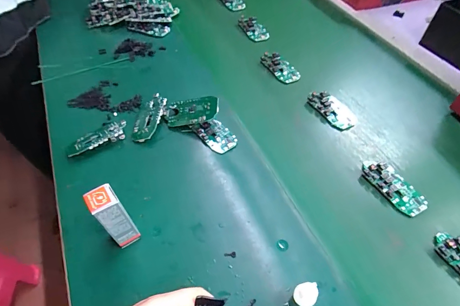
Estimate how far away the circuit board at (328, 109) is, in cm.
52.6
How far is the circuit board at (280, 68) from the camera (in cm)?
59.9
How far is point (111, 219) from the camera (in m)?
0.336
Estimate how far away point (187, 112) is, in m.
0.484
